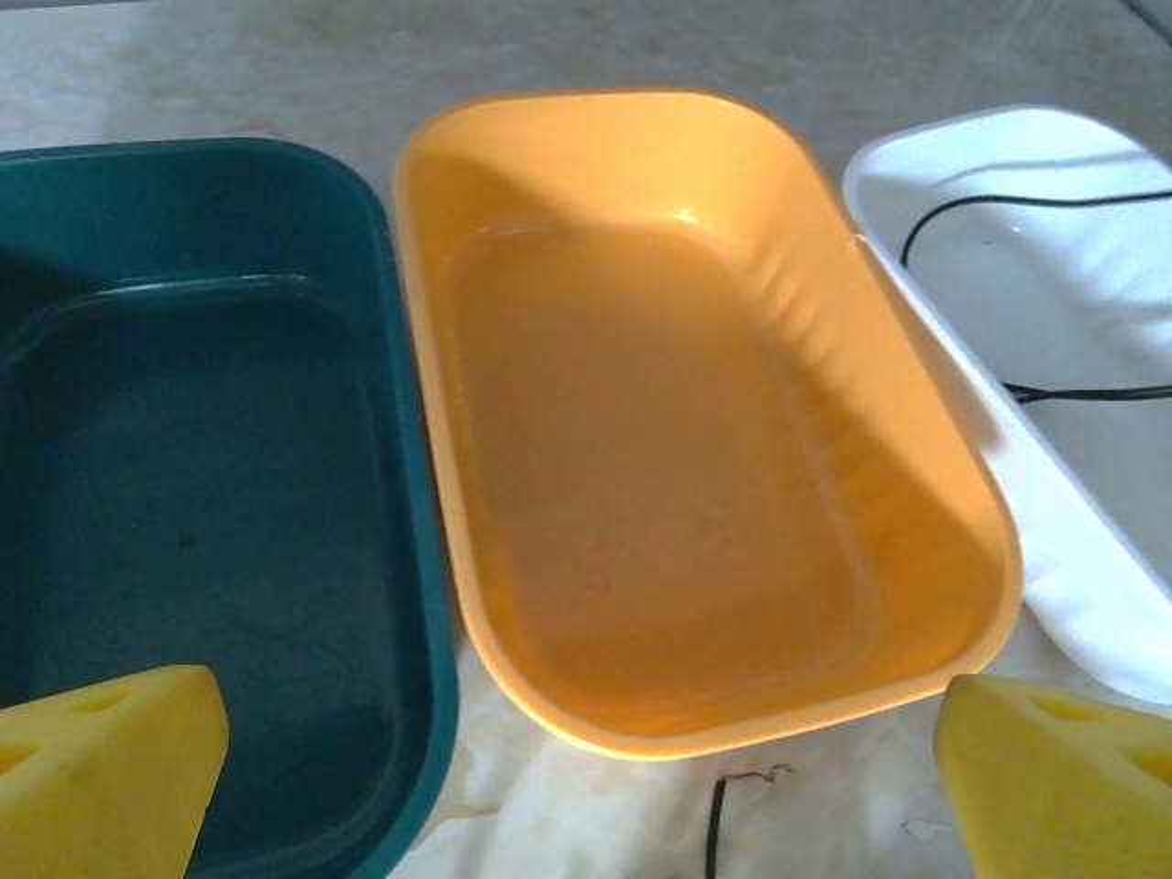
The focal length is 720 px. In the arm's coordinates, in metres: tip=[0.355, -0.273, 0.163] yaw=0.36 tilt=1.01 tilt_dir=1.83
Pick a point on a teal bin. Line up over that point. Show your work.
Teal bin: at (217, 493)
Going straight down, the gripper lands at: (501, 804)
Gap right in the image ≈ -0.107 m
Gap up in the image ≈ 0.097 m
Image right, in the arm's axes = (cos(yaw), sin(yaw)) = (cos(0.36), sin(0.36)) = (0.936, 0.352)
Image up, in the arm's axes = (-sin(yaw), cos(yaw)) = (-0.352, 0.936)
Move = gap right × image right + gap up × image up = -0.107 × (0.936, 0.352) + 0.097 × (-0.352, 0.936) = (-0.134, 0.053) m
Target = tip + move = (0.355, -0.273) + (-0.134, 0.053) = (0.221, -0.220) m
Distance to move = √((-0.134)² + 0.053²) = 0.144 m
Lined up before the move (within 0.02 m)? 0.144 ≥ 0.02, so no
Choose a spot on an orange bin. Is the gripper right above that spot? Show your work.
Orange bin: at (729, 531)
Going straight down, the gripper lands at: (501, 804)
Gap right in the image ≈ 0.079 m
Gap up in the image ≈ 0.093 m
Image right, in the arm's axes = (cos(yaw), sin(yaw)) = (cos(0.36), sin(0.36)) = (0.936, 0.352)
Image up, in the arm's axes = (-sin(yaw), cos(yaw)) = (-0.352, 0.936)
Move = gap right × image right + gap up × image up = 0.079 × (0.936, 0.352) + 0.093 × (-0.352, 0.936) = (0.041, 0.115) m
Target = tip + move = (0.355, -0.273) + (0.041, 0.115) = (0.396, -0.158) m
Distance to move = √(0.041² + 0.115²) = 0.122 m
Lined up (within 0.02 m)? 0.122 ≥ 0.02, so no
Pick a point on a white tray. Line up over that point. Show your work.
White tray: at (1039, 297)
Going straight down, the gripper lands at: (501, 804)
Gap right in the image ≈ 0.248 m
Gap up in the image ≈ 0.226 m
Image right, in the arm's axes = (cos(yaw), sin(yaw)) = (cos(0.36), sin(0.36)) = (0.936, 0.352)
Image up, in the arm's axes = (-sin(yaw), cos(yaw)) = (-0.352, 0.936)
Move = gap right × image right + gap up × image up = 0.248 × (0.936, 0.352) + 0.226 × (-0.352, 0.936) = (0.153, 0.299) m
Target = tip + move = (0.355, -0.273) + (0.153, 0.299) = (0.508, 0.026) m
Distance to move = √(0.153² + 0.299²) = 0.336 m
Lined up before the move (within 0.02 m)? 0.336 ≥ 0.02, so no
